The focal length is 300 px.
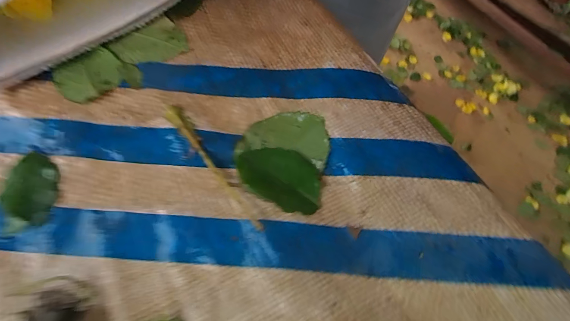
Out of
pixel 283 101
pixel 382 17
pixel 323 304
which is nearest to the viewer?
pixel 323 304

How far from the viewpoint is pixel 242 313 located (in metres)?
0.123

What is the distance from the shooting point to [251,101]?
0.170 metres

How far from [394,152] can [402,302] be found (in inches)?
2.68

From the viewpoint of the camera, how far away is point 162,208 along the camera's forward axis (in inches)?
5.59

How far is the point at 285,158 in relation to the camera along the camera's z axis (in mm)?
153

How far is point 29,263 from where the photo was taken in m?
0.128

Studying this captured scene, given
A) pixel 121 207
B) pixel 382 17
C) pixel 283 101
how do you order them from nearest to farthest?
pixel 121 207 → pixel 283 101 → pixel 382 17

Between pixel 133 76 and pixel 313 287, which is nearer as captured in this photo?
pixel 313 287

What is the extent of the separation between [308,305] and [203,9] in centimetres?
18.8

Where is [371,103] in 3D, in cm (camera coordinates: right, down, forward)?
(4.7, -3.1, 16.4)

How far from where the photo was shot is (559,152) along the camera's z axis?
1.163 m

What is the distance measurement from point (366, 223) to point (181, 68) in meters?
0.135

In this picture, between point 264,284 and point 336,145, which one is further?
point 336,145

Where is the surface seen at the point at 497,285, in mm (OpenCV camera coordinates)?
(89, 52, 126)

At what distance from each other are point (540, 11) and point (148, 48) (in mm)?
1486

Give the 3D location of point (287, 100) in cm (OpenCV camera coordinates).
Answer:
(0.1, -3.4, 16.9)

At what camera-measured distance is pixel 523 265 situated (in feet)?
0.431

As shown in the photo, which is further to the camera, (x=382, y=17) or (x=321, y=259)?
(x=382, y=17)

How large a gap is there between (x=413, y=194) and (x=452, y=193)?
1.8 cm

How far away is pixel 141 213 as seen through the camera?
0.464 ft

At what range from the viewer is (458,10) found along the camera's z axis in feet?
4.068

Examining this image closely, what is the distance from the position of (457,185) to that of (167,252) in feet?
0.457
